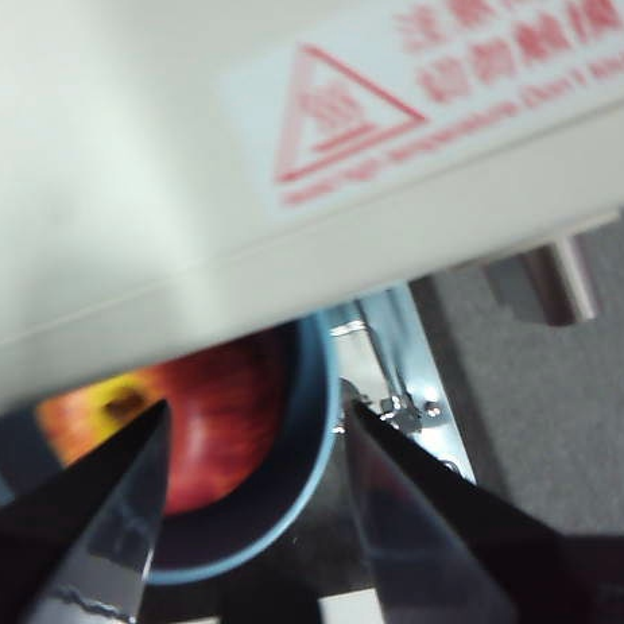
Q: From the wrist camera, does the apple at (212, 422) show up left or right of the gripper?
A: left
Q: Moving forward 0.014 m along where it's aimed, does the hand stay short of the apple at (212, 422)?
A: yes
